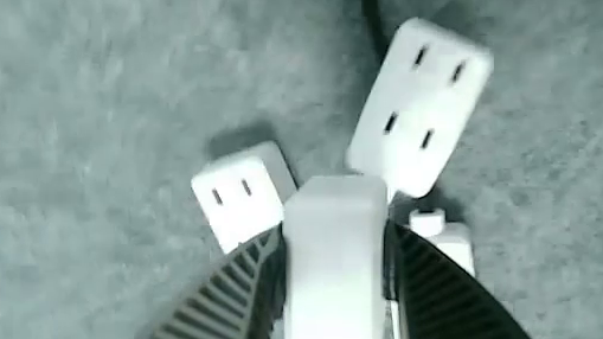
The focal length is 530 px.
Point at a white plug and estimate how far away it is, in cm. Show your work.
Position in the image: (434, 75)
Endpoints: (370, 93), (460, 134)
Apparent size = sqrt((460 - 370)^2 + (134 - 93)^2) = 99 px
Real size: about 2.9 cm
Depth = focal length * real size / apparent size = 530 * 2.9 / 99 = 15.5 cm
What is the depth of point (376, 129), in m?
0.163
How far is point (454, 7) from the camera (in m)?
0.167
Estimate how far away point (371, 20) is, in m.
0.173
